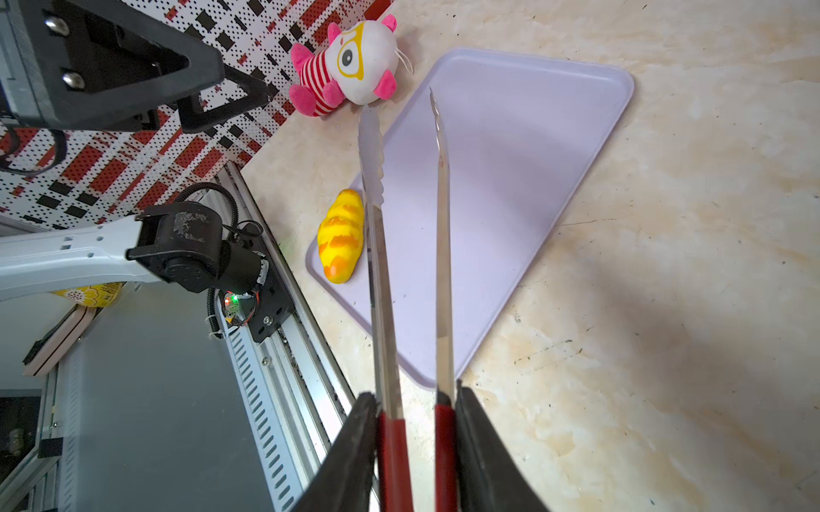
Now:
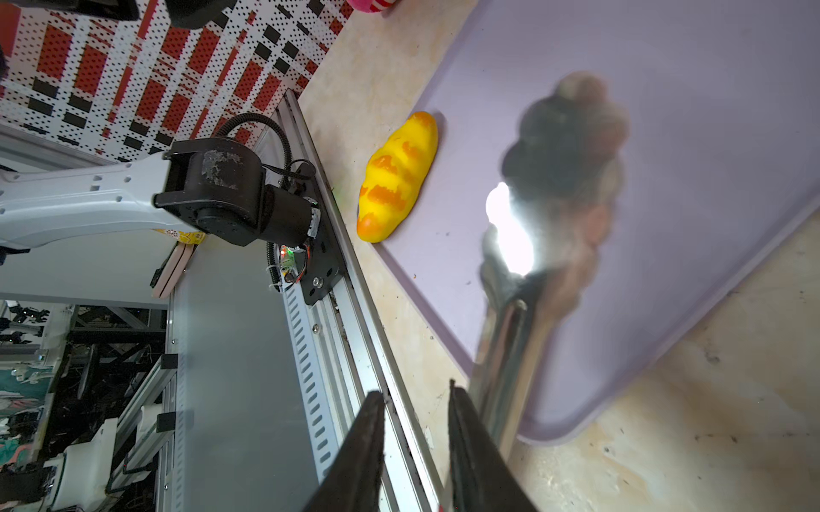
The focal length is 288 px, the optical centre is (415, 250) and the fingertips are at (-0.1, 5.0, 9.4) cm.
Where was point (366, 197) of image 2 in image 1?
[329, 246]
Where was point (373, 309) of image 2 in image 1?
[320, 335]
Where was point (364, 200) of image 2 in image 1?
[327, 248]
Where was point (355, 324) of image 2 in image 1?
[304, 351]
